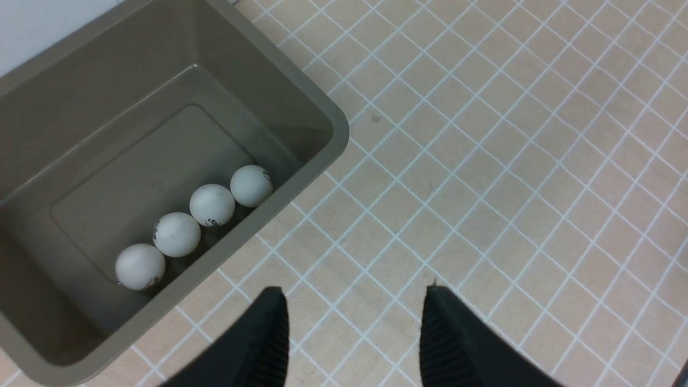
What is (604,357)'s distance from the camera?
1.576 feet

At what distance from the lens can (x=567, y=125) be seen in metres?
0.561

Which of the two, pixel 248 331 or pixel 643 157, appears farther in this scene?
pixel 643 157

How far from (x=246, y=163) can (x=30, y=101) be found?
0.186m

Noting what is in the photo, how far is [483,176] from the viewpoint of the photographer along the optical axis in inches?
20.65

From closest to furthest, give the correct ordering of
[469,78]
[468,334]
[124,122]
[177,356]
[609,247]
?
[468,334]
[177,356]
[124,122]
[609,247]
[469,78]

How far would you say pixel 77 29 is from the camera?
0.409 m

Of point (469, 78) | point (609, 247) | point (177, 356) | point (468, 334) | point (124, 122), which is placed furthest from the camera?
point (469, 78)

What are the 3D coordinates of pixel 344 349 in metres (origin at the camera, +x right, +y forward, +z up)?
(-0.001, 0.446, -0.138)

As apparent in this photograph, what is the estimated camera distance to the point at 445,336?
96 millimetres

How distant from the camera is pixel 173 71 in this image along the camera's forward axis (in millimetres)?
499

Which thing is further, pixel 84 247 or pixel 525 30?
pixel 525 30

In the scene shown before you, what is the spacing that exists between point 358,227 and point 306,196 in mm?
61

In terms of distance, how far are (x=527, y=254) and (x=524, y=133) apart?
0.459 ft

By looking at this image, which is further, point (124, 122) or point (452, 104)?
point (452, 104)

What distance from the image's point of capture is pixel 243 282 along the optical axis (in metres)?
0.450

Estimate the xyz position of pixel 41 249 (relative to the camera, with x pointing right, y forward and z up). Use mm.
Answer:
(-268, 430, -44)

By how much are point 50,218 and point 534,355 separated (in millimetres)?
469

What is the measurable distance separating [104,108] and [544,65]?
0.488m

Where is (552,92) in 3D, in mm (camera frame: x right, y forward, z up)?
(243, 573, 126)

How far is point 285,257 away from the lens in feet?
1.522

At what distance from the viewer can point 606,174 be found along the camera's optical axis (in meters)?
0.548

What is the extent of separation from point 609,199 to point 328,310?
0.336m
